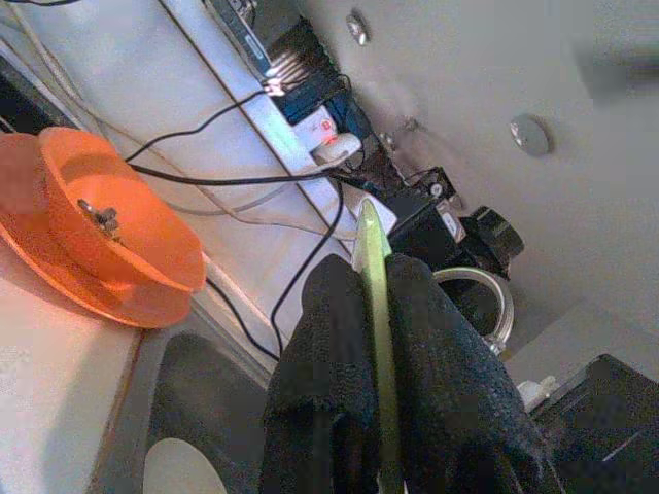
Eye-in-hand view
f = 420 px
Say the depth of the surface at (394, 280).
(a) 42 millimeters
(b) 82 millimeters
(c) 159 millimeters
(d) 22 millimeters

(b) 82 millimeters

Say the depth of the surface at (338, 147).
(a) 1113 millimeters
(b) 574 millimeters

(b) 574 millimeters

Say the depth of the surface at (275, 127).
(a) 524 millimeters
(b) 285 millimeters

(a) 524 millimeters

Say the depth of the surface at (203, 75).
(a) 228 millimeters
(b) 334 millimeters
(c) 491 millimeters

(c) 491 millimeters

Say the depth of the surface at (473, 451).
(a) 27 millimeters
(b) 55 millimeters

(b) 55 millimeters

